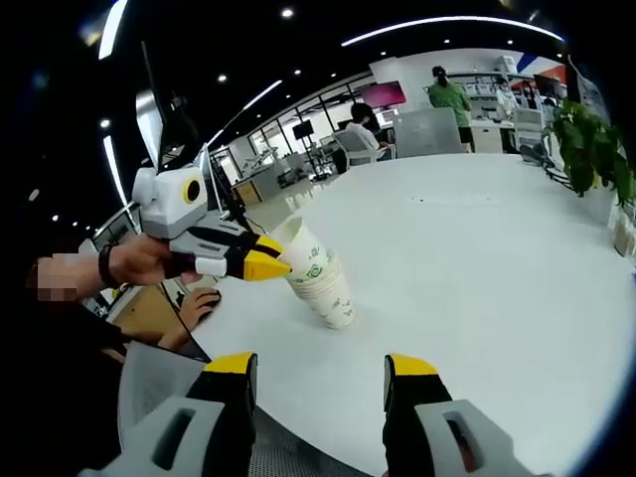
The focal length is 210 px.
Compute the depth of the round white counter at [477, 257] in camera coordinates. In meters, please. Digits only. 0.289
please estimate depth for the point at [345, 368]
In meters, please. Digits only. 0.240
depth from camera for the point at [260, 214]
In meters, please. Digits only. 4.064
